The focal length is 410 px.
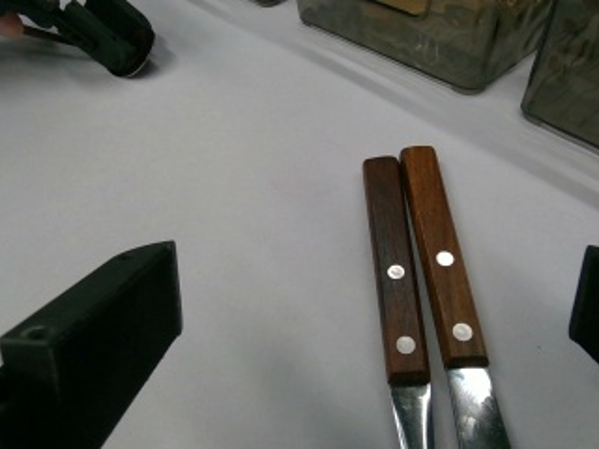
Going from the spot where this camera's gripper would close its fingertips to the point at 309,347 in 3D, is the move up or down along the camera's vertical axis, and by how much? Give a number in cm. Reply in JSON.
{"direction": "down", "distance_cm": 3.5}

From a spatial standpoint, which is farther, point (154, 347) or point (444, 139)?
point (444, 139)

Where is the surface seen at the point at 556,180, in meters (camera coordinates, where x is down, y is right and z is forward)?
(-0.019, 0.109, 0.163)

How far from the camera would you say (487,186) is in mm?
167

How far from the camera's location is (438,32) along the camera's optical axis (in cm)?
19.9

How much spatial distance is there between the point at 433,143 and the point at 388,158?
0.03 m

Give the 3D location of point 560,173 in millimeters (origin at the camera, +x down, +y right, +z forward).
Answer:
(-22, 112, 165)

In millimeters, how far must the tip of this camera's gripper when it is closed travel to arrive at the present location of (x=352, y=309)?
40

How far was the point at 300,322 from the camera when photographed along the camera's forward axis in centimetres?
14.3

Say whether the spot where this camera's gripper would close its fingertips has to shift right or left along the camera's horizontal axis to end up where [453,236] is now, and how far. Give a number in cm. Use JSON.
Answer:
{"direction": "right", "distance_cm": 3.8}

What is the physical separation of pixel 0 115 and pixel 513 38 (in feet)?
0.99

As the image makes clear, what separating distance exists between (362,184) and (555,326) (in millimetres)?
93

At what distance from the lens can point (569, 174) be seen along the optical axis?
0.536 feet

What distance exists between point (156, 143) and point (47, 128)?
0.08 m

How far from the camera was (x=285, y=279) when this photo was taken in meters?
0.16

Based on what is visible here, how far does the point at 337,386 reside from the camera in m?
0.13

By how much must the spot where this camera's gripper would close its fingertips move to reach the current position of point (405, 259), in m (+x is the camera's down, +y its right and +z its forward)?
(0.006, 0.019, 0.029)

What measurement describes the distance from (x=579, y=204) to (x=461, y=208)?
0.151 feet

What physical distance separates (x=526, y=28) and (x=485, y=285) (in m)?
0.14

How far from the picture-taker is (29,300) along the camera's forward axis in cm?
17.1

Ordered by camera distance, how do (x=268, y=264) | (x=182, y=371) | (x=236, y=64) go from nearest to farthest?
(x=182, y=371) < (x=268, y=264) < (x=236, y=64)

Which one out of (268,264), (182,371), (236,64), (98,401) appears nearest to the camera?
(98,401)

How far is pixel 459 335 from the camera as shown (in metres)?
0.12

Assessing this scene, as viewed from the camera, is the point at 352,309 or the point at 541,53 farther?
the point at 541,53

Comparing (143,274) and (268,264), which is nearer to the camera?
(143,274)

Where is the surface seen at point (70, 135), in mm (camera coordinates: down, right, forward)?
(-50, -129, 241)

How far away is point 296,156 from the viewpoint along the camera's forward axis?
0.652ft
